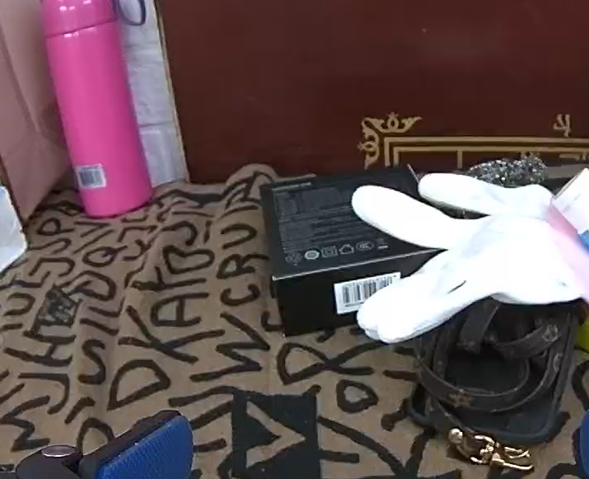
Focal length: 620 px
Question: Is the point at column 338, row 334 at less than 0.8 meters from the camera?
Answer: Yes.

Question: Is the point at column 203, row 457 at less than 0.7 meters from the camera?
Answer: Yes.

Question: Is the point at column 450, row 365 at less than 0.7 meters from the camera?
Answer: Yes.

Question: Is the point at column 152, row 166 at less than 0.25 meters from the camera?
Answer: No.

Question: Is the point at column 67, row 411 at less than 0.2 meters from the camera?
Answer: No.

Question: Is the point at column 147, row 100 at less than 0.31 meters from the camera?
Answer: No.

